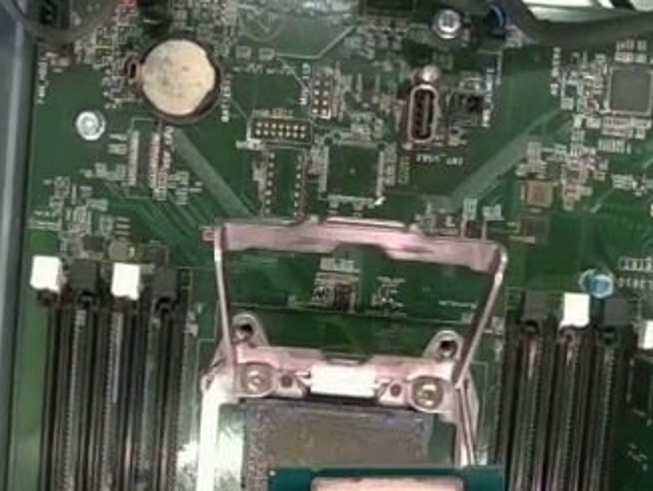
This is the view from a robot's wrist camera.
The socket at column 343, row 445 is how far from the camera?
approximately 216 millimeters
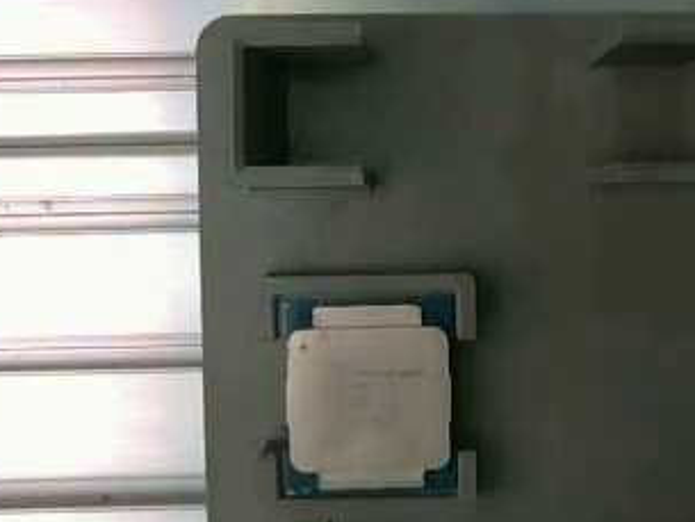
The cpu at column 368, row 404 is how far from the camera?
approximately 240 millimeters
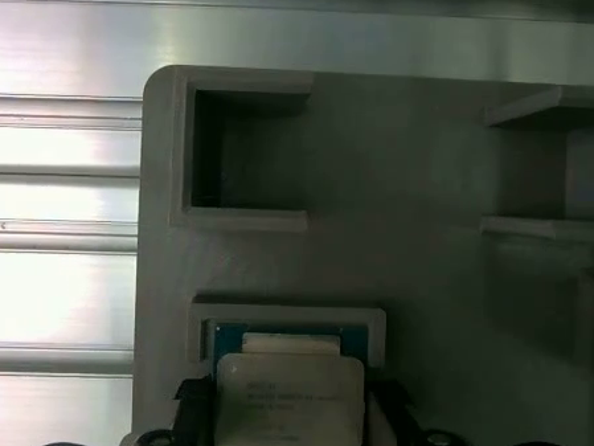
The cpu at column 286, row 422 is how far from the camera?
approximately 150 millimeters
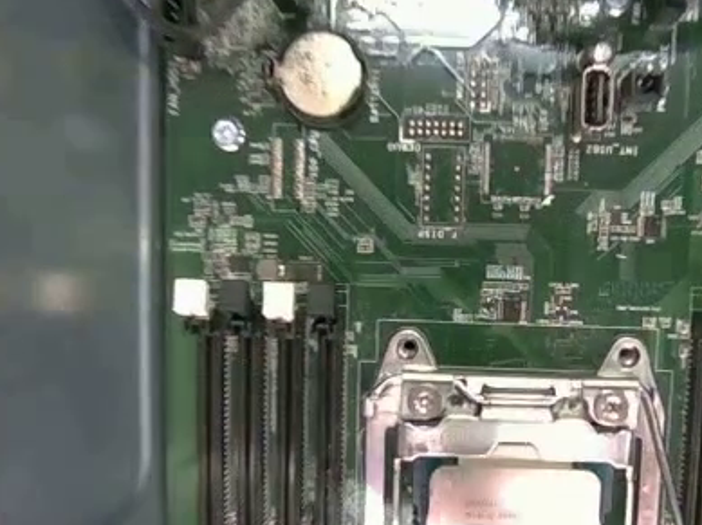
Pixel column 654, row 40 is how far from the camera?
approximately 172 millimeters
